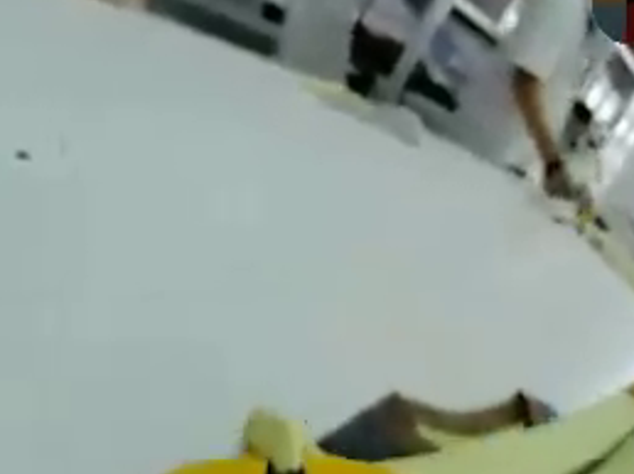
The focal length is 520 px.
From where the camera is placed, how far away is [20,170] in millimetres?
268

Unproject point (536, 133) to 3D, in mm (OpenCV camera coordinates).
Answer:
(615, -283, 1353)

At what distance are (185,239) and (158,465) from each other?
159 millimetres

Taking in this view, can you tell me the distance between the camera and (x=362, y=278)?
384 mm

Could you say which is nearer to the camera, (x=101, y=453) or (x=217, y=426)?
(x=101, y=453)

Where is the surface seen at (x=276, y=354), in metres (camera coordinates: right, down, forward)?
(-0.020, 0.060, 0.260)

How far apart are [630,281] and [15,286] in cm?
129.1

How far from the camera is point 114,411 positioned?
7.06 inches

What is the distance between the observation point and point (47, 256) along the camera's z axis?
0.743 feet

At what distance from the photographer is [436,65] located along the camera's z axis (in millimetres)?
3036

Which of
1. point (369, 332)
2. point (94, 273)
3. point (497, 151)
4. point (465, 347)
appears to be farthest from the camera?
point (497, 151)

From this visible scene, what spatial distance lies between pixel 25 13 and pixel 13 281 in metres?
0.468

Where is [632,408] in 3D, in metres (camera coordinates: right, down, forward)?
(0.219, 0.118, 0.300)

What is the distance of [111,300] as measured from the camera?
228 millimetres

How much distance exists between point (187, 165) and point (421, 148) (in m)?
0.685

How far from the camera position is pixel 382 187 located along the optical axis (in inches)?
24.08

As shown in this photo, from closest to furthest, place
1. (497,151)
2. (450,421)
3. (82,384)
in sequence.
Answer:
(82,384), (450,421), (497,151)

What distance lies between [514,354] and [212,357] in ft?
0.935

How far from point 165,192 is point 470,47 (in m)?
3.184

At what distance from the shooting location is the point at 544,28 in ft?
4.178

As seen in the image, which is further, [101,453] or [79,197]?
[79,197]

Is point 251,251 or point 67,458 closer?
point 67,458

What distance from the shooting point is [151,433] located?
180mm
